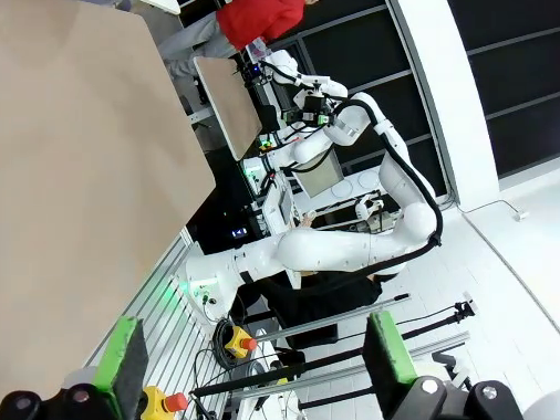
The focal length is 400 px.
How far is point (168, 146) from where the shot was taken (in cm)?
99.2

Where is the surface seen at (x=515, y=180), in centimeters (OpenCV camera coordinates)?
(320.1, -39.8, 480.5)

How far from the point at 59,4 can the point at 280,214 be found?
6.468ft

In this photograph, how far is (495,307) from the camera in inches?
127.19

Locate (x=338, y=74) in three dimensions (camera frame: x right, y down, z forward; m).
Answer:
(0.727, -1.665, 4.723)

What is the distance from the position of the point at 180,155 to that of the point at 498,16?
15.367 ft

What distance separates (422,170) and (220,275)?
4.653m

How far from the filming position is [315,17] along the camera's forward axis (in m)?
4.440

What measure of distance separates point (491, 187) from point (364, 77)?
7.201 feet

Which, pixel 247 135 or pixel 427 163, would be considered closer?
pixel 247 135

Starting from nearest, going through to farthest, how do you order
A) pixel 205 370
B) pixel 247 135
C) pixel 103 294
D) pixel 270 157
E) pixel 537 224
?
pixel 103 294 < pixel 205 370 < pixel 270 157 < pixel 247 135 < pixel 537 224

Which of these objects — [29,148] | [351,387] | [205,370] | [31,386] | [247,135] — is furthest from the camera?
[351,387]

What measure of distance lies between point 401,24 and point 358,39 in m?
0.565

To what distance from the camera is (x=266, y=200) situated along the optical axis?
2.302m

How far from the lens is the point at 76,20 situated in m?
0.706

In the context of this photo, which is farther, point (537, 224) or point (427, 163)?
point (427, 163)

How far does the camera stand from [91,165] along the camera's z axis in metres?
0.640

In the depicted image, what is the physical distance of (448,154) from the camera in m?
4.704

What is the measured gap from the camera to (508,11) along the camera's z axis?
3.919 metres

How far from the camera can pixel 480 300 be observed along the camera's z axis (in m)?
3.430

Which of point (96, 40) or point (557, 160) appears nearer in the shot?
point (96, 40)

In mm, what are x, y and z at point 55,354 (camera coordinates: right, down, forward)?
(-279, 182, 426)

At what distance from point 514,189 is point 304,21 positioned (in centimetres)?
350.2
